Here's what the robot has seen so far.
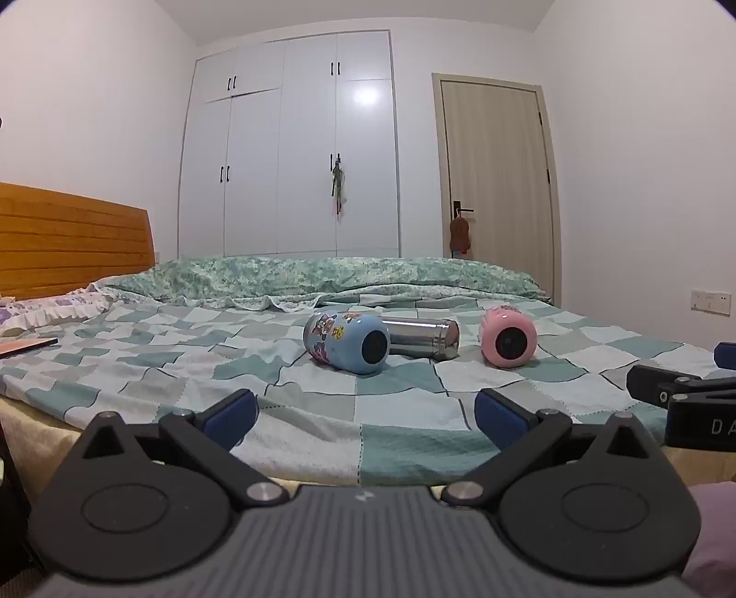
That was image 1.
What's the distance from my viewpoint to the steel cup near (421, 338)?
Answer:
502 millimetres
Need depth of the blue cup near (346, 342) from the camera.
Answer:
438 millimetres
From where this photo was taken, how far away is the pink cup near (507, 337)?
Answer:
439 millimetres
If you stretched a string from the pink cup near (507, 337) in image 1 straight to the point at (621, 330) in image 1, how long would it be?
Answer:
297 millimetres
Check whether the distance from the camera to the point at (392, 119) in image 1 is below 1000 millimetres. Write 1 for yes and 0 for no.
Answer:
0
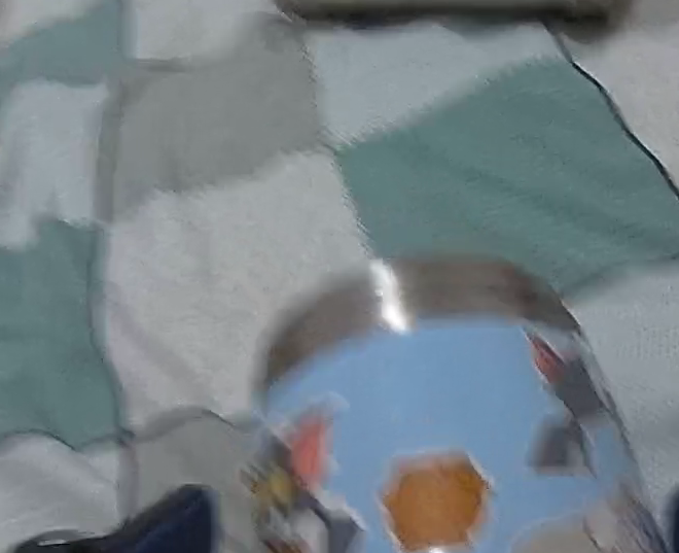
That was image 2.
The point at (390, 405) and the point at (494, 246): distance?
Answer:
120 millimetres
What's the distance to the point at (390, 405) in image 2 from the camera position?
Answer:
132 millimetres
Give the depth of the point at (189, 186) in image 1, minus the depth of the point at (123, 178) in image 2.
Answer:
2028 millimetres
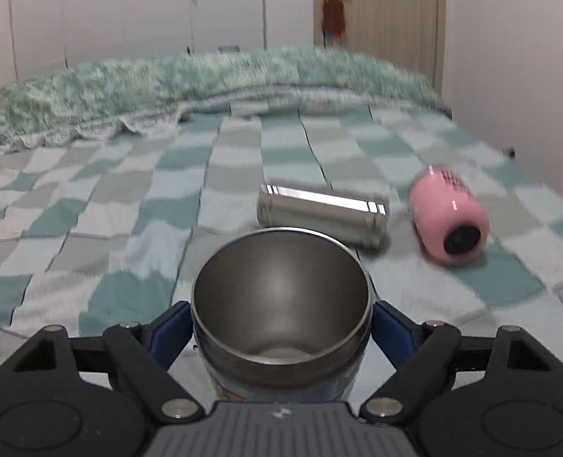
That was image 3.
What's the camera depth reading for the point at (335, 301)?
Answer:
159 millimetres
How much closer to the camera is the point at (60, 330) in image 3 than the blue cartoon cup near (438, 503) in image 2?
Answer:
34 millimetres
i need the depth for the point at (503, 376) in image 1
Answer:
385 millimetres
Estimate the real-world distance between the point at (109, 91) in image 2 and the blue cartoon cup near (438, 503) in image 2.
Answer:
290 millimetres
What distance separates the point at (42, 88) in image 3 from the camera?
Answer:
927 millimetres
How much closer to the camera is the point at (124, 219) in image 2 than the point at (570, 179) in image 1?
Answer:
1760 millimetres
